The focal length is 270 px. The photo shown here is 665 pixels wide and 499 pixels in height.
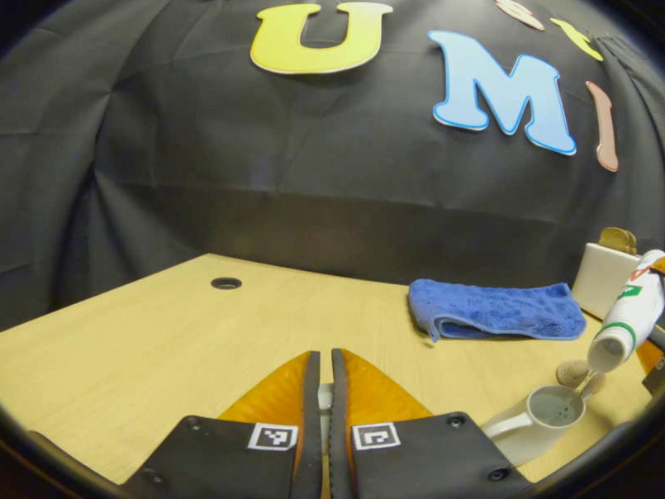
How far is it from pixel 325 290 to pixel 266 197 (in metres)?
0.278

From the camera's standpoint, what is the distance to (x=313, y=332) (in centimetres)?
37.6

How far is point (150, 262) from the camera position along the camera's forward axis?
27.29 inches

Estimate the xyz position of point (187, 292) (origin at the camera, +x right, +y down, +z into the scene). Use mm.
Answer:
(-270, 95, 441)

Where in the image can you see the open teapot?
(539, 422)

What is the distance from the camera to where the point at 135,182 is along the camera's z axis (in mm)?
611

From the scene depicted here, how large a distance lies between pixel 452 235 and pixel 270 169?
456 mm

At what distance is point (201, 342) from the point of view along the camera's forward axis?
296mm

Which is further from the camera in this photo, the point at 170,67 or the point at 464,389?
the point at 170,67

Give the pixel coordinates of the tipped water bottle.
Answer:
(626, 319)

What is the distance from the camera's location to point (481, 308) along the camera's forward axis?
1.326ft

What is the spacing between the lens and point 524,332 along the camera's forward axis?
0.343 m

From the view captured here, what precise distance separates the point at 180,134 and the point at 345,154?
1.465 feet

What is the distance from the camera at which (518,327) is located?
34.7 centimetres

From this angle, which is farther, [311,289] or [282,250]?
[282,250]

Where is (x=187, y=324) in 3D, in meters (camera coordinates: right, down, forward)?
(-0.208, 0.125, 0.333)

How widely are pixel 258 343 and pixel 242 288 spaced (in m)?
0.206

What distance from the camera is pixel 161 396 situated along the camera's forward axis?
180 millimetres

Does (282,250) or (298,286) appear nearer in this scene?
(298,286)
